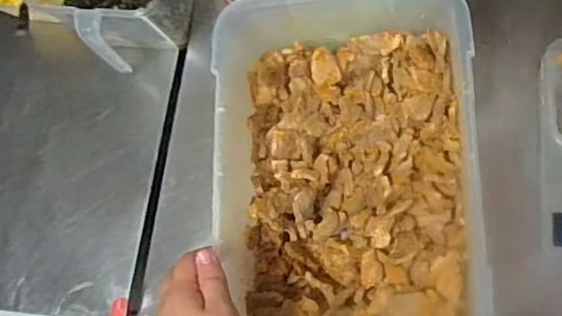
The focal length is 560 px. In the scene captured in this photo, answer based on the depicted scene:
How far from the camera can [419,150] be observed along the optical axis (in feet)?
2.02

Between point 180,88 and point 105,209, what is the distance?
0.605ft

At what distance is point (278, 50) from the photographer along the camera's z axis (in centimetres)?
69.6

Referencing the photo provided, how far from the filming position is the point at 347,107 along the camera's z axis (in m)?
0.67

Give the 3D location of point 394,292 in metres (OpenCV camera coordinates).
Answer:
(0.112, 0.134, 0.541)

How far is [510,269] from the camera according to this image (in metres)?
0.58

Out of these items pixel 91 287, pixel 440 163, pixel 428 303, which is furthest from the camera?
pixel 91 287

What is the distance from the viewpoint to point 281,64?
0.68m

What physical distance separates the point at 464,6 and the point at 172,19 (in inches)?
15.20

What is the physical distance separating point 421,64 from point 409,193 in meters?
0.14

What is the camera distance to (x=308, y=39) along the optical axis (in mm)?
682

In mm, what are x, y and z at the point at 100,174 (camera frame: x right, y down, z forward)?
(-228, 25, 818)

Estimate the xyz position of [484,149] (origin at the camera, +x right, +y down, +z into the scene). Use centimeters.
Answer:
(23.6, -1.1, 62.3)

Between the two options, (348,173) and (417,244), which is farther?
(348,173)

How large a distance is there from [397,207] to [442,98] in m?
0.13

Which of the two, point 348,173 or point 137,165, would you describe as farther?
point 137,165

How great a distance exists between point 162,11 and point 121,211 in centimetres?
25.5

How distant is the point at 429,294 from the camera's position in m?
0.53

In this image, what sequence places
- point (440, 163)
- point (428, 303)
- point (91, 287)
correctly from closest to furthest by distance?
point (428, 303)
point (440, 163)
point (91, 287)

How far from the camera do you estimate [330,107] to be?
0.67 metres

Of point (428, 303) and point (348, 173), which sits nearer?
point (428, 303)

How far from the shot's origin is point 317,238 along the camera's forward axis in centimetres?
64.5

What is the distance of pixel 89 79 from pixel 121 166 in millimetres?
146
